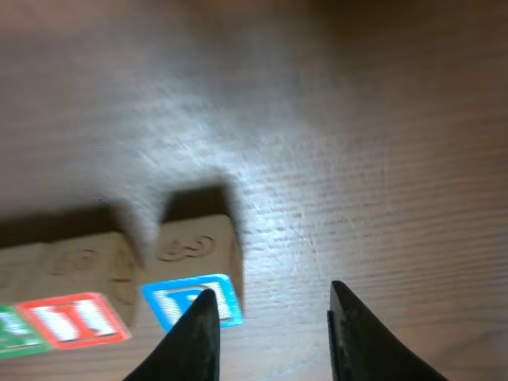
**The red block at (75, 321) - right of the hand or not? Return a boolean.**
False

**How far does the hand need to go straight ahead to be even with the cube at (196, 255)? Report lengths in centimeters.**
2.6 centimeters.

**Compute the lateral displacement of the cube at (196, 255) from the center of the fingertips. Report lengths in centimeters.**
2.4 centimeters left.

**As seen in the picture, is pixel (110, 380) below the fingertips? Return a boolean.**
True.

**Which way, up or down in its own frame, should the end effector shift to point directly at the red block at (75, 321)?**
Down.

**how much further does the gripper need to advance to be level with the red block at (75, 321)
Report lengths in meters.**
0.018 meters.

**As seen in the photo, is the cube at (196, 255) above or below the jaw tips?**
Above.

